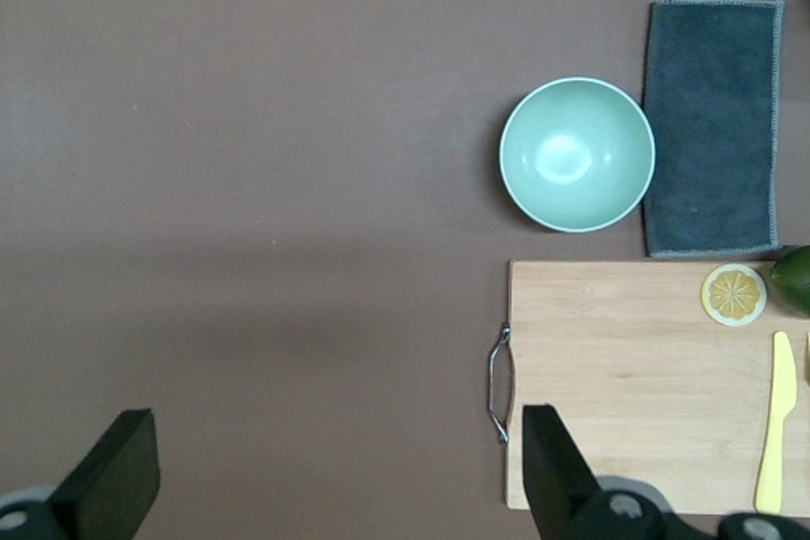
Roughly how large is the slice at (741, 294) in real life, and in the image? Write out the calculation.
Real span ≈ 5.9 cm
Edges: (701, 294), (765, 294)
Span in the image = 765 - 701 = 64 px
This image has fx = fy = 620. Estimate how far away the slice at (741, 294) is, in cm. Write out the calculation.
Distance = focal length · real span / span in the image = 620 · 5.9 / 64 = 57.2 cm
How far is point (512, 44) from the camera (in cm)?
58.4
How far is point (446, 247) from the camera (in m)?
0.590
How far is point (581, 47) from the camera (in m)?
0.582
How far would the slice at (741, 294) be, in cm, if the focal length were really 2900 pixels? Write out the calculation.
Distance = focal length · real span / span in the image = 2900 · 5.9 / 64 = 267.3 cm
